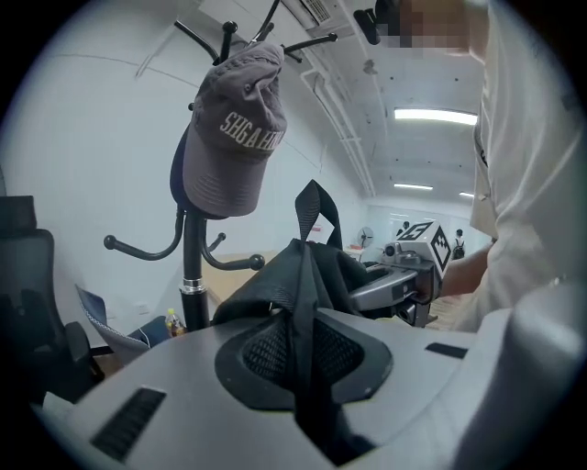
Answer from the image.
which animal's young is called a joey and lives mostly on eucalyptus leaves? The koala
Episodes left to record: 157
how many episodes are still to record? There are 157 episodes left to record.
Compute the depth of the cap at (x=229, y=138) in camera coordinates. 0.4 ft
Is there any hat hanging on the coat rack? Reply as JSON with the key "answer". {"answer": "yes"}
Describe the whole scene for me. A fisheye view of a white-walled office-like room, with a black coat stand holding a grey cap with white lettering. Dark fabric with a strap loop sits just past the grey gripper in the foreground, and a person in light clothing is on the right near a device with a black-and-white marker cube. Chairs are on the left and strip lights are on the ceiling.
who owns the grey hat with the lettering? I can't tell who owns it from the photo.
I'd like the distance from the camera to the point at (x=385, y=276). 0.6 ft
